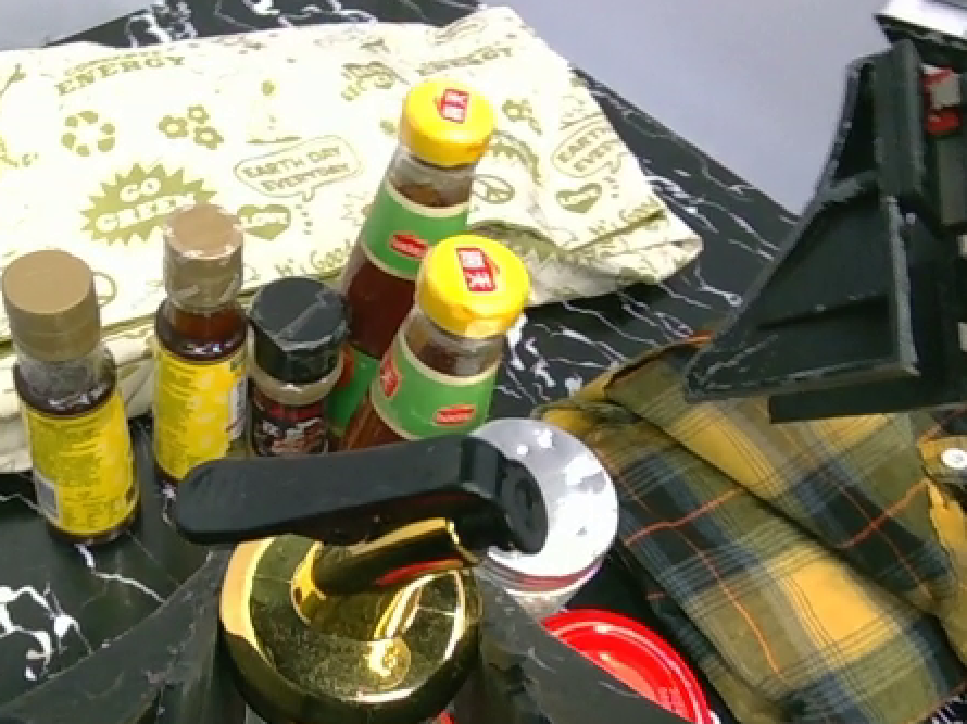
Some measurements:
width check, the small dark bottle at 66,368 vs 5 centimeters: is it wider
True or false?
false

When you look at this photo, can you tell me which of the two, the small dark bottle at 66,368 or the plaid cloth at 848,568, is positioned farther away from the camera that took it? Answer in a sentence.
Of the small dark bottle at 66,368 and the plaid cloth at 848,568, the more distant from the viewpoint is the plaid cloth.

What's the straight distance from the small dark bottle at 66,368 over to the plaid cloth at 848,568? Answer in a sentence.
Taking depth into account, the small dark bottle at 66,368 and the plaid cloth at 848,568 are 37.5 centimeters apart.

